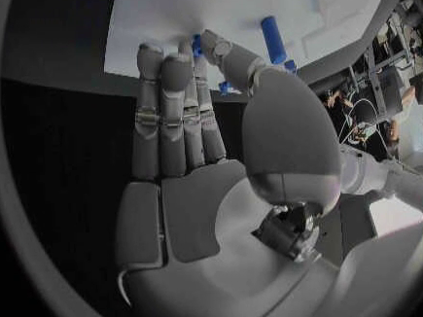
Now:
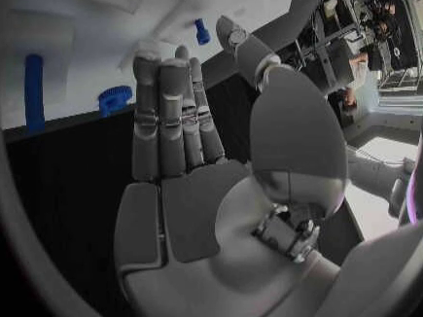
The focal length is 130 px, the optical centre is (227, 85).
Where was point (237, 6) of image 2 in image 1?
[341, 33]
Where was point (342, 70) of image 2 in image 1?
[392, 99]
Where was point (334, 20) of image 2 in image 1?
[383, 47]
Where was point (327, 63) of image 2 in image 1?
[378, 91]
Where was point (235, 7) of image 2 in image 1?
[340, 34]
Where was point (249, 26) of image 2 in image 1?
[337, 47]
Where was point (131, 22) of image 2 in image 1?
[303, 29]
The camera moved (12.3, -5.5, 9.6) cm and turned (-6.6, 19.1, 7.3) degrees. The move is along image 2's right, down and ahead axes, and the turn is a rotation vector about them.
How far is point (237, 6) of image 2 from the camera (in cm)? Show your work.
In image 1: (341, 33)
Lens distortion: too large to triangulate
Depth ≈ 13.7 cm
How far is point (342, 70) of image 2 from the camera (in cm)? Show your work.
In image 1: (392, 99)
Lens distortion: too large to triangulate
Depth ≈ 91.9 cm
